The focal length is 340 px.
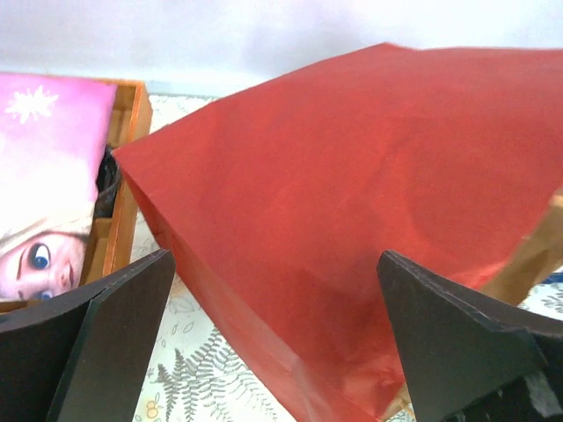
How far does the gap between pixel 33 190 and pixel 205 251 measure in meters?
0.182

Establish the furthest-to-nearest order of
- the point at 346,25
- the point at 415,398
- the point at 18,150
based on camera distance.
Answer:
the point at 346,25, the point at 18,150, the point at 415,398

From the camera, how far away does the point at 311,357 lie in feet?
0.492

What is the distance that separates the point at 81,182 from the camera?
11.37 inches

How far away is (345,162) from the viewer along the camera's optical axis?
0.192 m

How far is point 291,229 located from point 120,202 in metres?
0.212

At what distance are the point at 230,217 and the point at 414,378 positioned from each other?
0.127 metres

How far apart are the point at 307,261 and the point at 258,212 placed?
0.145 feet

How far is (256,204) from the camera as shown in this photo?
0.198 metres

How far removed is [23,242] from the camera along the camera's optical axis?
10.40 inches

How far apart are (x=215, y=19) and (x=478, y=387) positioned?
41.5 centimetres

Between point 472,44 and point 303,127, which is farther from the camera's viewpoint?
point 472,44

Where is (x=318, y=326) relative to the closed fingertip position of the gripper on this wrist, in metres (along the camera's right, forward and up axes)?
(0.019, 0.004, -0.031)

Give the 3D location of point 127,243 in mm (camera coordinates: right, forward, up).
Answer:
(-155, 339, -28)

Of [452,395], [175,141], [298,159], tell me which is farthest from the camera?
[175,141]

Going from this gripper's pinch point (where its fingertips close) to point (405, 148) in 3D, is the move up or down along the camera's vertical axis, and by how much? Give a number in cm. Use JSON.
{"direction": "up", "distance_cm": 5.5}

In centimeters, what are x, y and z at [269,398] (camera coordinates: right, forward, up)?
(-1.2, 30.9, -16.7)

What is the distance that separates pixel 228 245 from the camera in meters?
0.192

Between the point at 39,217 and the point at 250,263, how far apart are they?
0.660 feet

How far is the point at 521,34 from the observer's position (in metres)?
0.415

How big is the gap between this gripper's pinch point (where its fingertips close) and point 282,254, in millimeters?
27

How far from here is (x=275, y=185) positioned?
7.90 inches

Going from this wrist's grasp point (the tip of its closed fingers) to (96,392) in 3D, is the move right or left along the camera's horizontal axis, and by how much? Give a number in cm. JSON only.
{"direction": "left", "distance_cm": 4.6}

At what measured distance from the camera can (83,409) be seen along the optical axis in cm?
8.3

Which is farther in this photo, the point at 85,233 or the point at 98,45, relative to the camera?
the point at 98,45

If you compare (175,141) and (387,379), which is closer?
(387,379)

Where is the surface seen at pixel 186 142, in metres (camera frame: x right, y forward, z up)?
(-0.071, 0.251, 0.054)
